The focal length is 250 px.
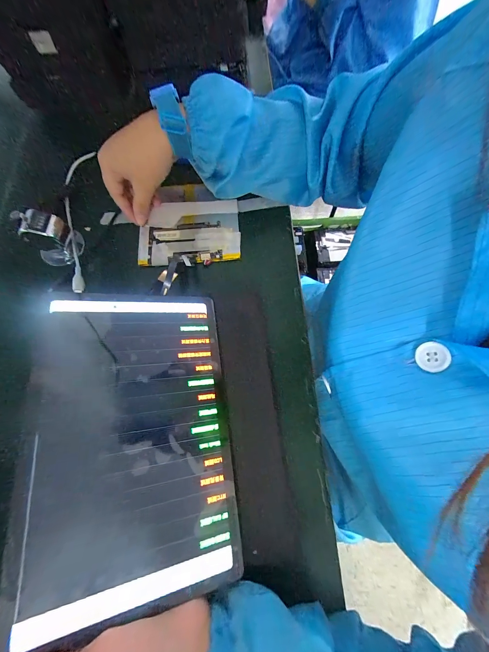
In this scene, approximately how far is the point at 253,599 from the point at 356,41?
836mm

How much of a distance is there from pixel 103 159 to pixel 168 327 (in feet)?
0.666

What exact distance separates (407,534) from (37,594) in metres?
0.251

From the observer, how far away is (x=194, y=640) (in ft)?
0.512

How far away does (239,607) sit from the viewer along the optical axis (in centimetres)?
18.0

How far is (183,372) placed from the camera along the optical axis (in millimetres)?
234

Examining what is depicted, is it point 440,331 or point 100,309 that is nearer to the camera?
point 440,331

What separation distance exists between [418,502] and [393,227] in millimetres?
207

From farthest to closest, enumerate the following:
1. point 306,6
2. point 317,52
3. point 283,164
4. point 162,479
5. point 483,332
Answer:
point 317,52 > point 306,6 > point 283,164 > point 162,479 > point 483,332

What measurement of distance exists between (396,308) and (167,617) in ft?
0.897

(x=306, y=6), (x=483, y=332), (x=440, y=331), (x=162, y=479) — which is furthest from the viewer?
(x=306, y=6)

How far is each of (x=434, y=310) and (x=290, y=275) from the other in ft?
0.507

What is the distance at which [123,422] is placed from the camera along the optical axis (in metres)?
0.203

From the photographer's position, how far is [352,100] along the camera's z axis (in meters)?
0.243

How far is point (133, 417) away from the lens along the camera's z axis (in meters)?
0.206

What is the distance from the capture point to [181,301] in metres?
0.259

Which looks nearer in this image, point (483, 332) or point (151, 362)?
point (483, 332)

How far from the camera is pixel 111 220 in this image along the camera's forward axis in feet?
1.113

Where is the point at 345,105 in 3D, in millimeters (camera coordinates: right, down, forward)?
(100, -218, 247)

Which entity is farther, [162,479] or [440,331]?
[162,479]

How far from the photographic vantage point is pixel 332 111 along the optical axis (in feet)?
0.838

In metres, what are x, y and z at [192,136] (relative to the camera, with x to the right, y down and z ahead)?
(-0.053, -0.192, 0.253)

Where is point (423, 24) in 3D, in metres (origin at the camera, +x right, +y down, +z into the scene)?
(0.325, -0.547, 0.453)
